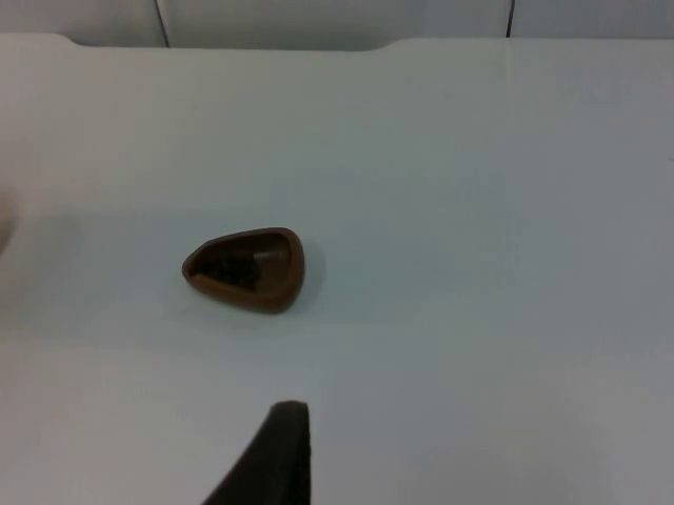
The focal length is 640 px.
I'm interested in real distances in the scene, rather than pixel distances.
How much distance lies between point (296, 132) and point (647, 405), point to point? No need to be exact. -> 39 centimetres.
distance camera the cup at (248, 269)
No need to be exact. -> 50 centimetres.
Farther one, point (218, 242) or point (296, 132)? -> Point (296, 132).
